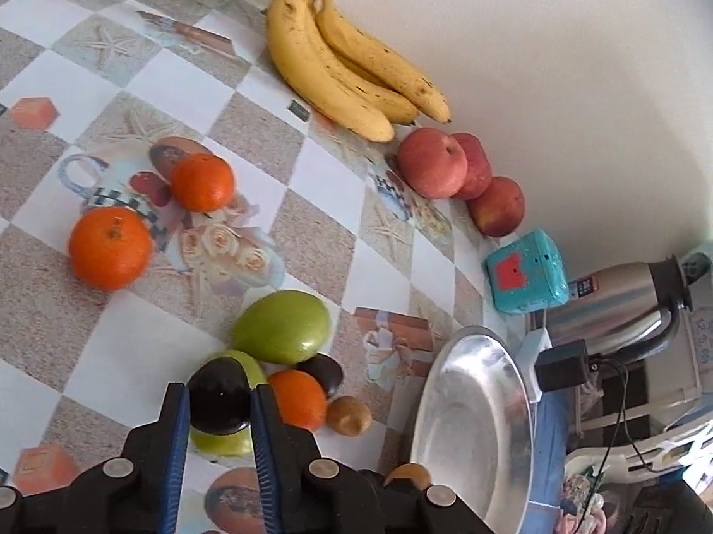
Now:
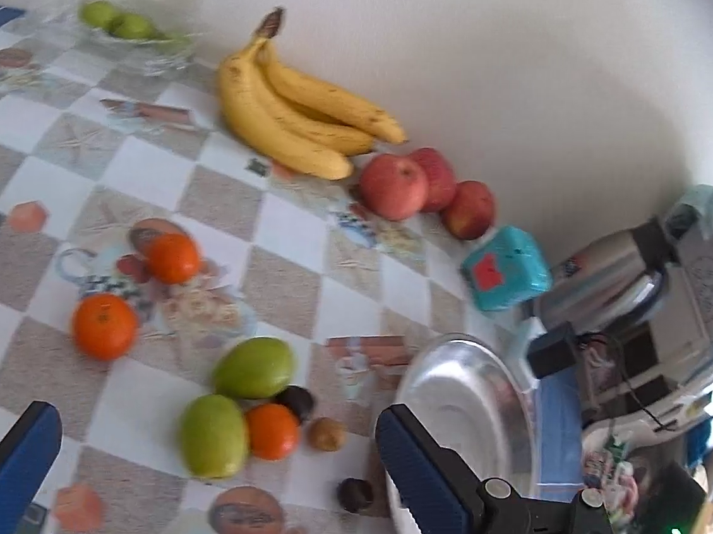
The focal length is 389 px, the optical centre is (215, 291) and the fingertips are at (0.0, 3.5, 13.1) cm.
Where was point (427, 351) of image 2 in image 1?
[455, 341]
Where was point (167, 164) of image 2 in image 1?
[203, 85]
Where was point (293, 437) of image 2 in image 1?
[318, 414]
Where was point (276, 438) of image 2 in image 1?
[299, 412]
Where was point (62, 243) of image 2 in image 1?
[70, 146]
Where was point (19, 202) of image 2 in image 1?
[26, 96]
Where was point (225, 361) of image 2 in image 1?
[248, 313]
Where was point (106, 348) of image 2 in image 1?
[109, 274]
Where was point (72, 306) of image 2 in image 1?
[72, 219]
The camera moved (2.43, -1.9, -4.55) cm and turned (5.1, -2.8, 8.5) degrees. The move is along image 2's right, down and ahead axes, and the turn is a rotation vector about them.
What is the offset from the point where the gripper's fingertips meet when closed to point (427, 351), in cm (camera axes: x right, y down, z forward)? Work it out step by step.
Match in image 1: (455, 341)
Lens distortion: too large to triangulate
Depth by eye: about 28.6 cm
Right of the camera: about 17.7 cm
Down from the camera: about 4.9 cm
From the fingertips = (right, down, depth) - fingertips = (17.7, 4.9, 28.6) - (0.0, 3.5, 13.1) = (17.7, 1.4, 15.5) cm
Would closing now pinch that exact spot? no
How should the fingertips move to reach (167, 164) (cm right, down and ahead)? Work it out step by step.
Match in image 1: (203, 85)
Lens distortion: too large to triangulate
Depth by eye: about 32.3 cm
Right of the camera: about -4.1 cm
Down from the camera: about -11.1 cm
From the fingertips = (right, down, depth) - fingertips = (-4.1, -11.1, 32.3) - (0.0, 3.5, 13.1) = (-4.1, -14.6, 19.2) cm
Would closing now pinch that exact spot? no
